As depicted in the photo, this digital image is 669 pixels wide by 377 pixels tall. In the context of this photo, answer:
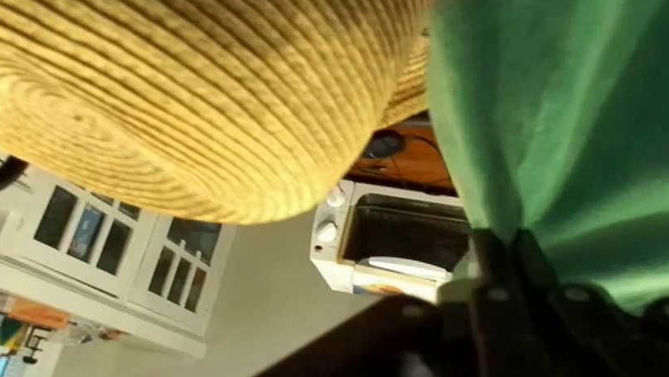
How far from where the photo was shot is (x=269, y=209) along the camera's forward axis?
20.9 centimetres

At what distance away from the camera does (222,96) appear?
0.156 metres

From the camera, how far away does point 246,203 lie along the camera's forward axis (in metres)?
0.205

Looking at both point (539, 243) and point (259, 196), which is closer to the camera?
point (539, 243)

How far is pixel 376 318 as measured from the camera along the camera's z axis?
0.116 metres

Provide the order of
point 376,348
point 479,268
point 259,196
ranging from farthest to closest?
point 259,196 > point 479,268 > point 376,348

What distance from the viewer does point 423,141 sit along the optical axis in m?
1.052

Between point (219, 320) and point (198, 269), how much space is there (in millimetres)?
240

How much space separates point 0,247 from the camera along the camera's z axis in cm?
186.9

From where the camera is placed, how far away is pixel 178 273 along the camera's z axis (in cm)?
255.5

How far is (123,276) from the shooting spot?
2302 mm

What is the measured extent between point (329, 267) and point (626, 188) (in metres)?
1.074

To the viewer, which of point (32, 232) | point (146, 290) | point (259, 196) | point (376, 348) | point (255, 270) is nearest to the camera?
point (376, 348)

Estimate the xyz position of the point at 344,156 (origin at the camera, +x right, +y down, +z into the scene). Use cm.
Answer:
(0.4, -1.0, 19.9)

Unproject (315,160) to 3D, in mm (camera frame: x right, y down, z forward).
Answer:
(-6, -8, 186)

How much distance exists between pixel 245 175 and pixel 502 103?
0.079m

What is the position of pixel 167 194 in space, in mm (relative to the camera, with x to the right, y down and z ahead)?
(-58, 2, 219)

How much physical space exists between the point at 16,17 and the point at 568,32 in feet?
0.432

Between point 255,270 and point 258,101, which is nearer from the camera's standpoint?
point 258,101

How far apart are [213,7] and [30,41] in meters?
0.043

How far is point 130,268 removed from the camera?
2334 millimetres

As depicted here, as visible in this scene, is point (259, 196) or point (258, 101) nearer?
point (258, 101)

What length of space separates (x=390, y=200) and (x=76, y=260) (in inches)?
52.77
